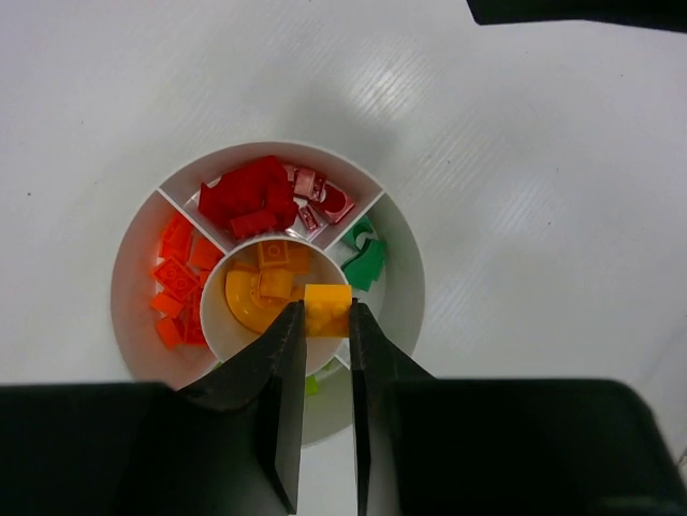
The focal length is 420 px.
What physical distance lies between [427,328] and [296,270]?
0.479 feet

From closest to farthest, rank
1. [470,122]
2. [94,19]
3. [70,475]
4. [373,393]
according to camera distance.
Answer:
1. [70,475]
2. [373,393]
3. [94,19]
4. [470,122]

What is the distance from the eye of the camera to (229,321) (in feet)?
0.609

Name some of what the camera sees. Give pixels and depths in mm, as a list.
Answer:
- round white dish [407,288]: 231 mm
- yellow lego [327,310]: 142 mm

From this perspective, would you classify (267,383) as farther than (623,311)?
No

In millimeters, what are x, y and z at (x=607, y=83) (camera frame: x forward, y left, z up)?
(323, -201, 136)

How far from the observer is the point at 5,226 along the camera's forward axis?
255 millimetres

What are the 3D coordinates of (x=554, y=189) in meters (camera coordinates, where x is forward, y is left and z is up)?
(0.322, -0.159, 0.053)

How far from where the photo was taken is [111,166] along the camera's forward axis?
26.4 centimetres

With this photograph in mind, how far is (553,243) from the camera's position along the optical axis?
0.325 metres

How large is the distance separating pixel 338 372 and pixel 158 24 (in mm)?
246

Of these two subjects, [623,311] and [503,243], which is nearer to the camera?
[503,243]

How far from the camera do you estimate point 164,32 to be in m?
0.263

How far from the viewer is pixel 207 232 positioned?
0.621ft

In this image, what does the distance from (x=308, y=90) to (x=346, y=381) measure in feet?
0.621

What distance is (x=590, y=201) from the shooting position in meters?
0.328

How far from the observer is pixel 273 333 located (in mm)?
110

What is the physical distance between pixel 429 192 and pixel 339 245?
0.301 feet
